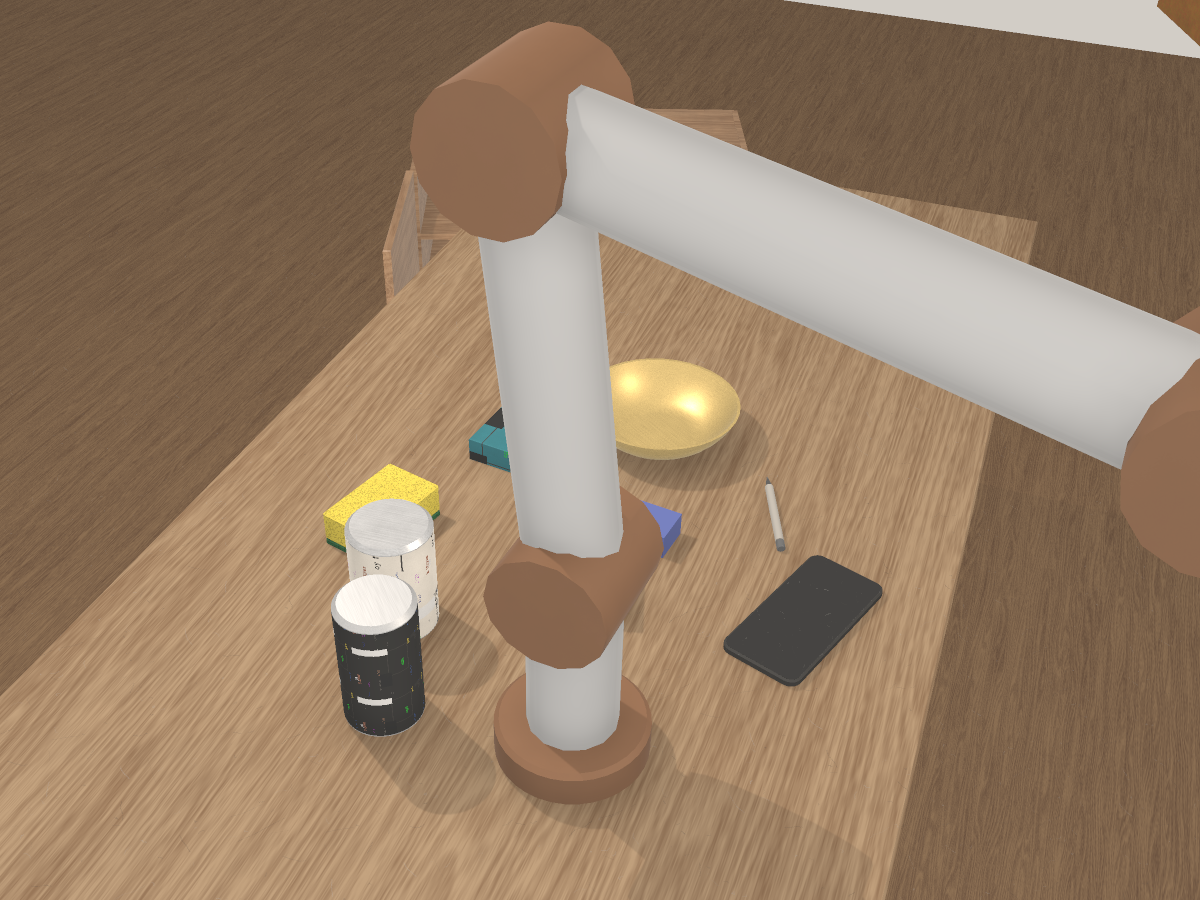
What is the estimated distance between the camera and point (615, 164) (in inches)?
28.29

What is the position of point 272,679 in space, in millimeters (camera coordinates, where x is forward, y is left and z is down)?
(1126, 275, 192)

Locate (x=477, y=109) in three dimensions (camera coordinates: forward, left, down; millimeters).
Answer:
(727, 66, -184)

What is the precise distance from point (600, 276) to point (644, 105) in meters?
3.820

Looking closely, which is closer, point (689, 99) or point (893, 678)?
point (893, 678)

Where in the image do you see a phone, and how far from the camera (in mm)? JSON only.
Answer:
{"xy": [802, 620], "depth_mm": 1188}

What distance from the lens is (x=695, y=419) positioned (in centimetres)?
143.6

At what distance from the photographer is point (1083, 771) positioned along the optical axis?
7.382 feet

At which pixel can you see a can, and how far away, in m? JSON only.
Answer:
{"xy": [379, 654], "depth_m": 1.020}

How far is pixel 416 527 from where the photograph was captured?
1.119 m

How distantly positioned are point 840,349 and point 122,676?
2.846 feet

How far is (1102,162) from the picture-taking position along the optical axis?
4225 mm

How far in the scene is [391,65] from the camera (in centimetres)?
473.5

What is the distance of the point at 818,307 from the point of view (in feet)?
2.234

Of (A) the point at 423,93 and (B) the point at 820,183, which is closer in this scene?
(B) the point at 820,183

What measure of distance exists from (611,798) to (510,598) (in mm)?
207

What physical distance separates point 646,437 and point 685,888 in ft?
1.800

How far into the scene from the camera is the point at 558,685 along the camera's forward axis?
0.988 meters

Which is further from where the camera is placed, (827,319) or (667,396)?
(667,396)
